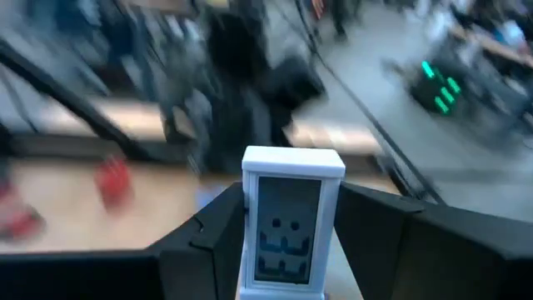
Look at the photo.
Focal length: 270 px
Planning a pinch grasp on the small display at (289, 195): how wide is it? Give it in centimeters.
2.1cm

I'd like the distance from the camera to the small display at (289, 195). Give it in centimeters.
9.5cm

